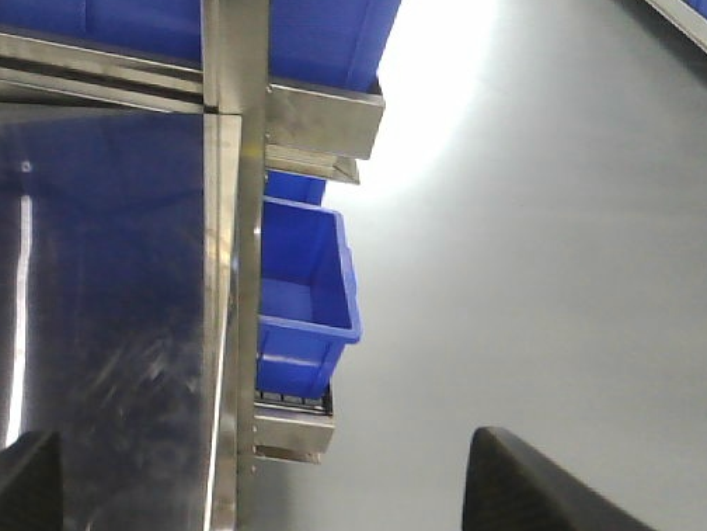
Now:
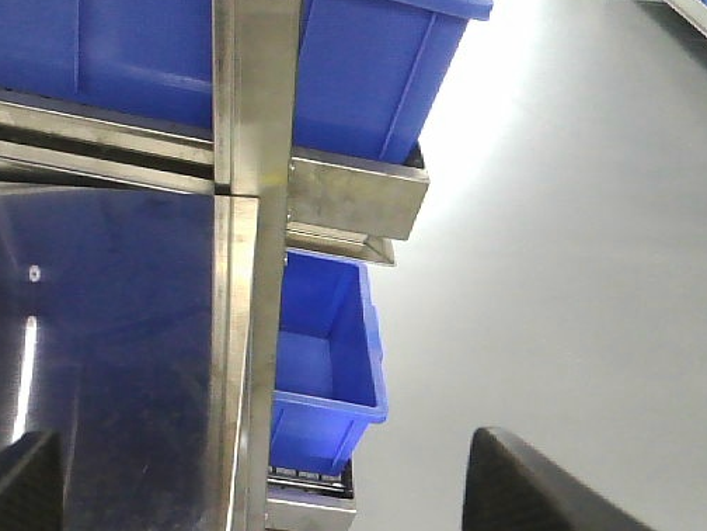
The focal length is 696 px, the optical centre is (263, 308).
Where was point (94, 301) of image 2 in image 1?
[109, 187]
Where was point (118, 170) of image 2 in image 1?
[121, 95]
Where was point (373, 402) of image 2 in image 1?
[349, 324]
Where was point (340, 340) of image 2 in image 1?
[319, 284]
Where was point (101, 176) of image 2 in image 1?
[106, 99]
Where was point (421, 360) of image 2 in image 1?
[396, 311]
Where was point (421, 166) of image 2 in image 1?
[379, 93]
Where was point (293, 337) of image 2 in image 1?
[275, 284]
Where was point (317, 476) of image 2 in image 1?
[300, 400]
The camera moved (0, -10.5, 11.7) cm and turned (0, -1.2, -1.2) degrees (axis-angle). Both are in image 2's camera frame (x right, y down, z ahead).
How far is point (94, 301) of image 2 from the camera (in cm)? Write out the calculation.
Same point in image 1: (109, 187)
Lens distortion: small
With the camera's turn undone = (109, 187) rotated by (0, 1.2, 1.2) degrees = (127, 184)
Parallax in y = 184 − 301 = -117 px
Pixels from centre = 184 − 308 = -124 px
Depth = (focal length × move down − pixels from centre × move ahead) / parallax = (696 × (-10.5) − (-124) × 11.7) / (-117) = (-7308 − (-1450.8)) / (-117) = -5857.2 / (-117) = 50.1 cm
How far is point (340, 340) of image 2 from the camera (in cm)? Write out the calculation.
Same point in image 1: (319, 284)
Lens distortion: small
With the camera's turn undone = (319, 284) rotated by (0, 1.2, 1.2) degrees = (334, 285)
Parallax in y = 285 − 340 = -55 px
Pixels from centre = 285 − 308 = -23 px
Depth = (focal length × move down − pixels from centre × move ahead) / parallax = (696 × (-10.5) − (-23) × 11.7) / (-55) = (-7308 − (-269.1)) / (-55) = -7038.9 / (-55) = 128.0 cm
